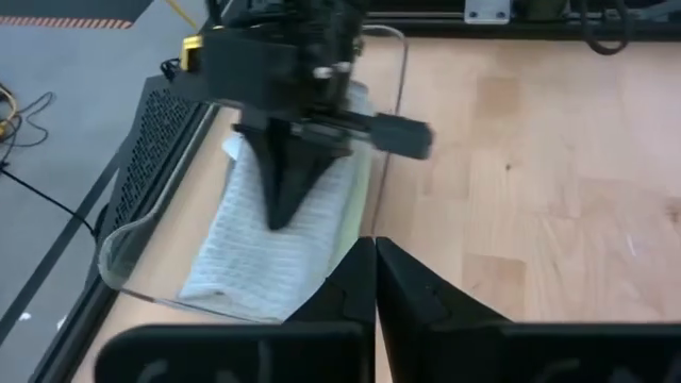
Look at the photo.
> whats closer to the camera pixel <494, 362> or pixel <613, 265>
Pixel <494, 362>.
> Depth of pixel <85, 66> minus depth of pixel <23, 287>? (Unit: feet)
Around 2.3 feet.
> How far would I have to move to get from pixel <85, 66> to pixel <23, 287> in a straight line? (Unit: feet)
Around 4.5 feet.
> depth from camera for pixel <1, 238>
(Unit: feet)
Around 4.8 feet.
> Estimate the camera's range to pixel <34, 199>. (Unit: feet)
Around 5.1 feet.
